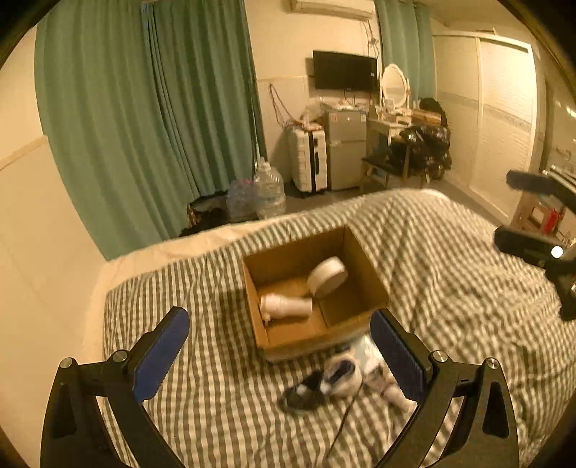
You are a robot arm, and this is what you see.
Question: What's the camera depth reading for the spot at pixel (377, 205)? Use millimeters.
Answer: 541

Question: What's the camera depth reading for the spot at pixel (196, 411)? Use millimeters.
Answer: 260

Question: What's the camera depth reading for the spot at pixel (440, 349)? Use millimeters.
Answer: 276

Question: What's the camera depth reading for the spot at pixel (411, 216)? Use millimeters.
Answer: 467

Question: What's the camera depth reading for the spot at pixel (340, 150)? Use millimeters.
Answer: 1884

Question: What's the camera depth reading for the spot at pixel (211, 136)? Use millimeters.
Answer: 1978

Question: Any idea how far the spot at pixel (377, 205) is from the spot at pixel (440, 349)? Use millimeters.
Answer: 390

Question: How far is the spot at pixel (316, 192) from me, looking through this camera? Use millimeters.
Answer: 2129

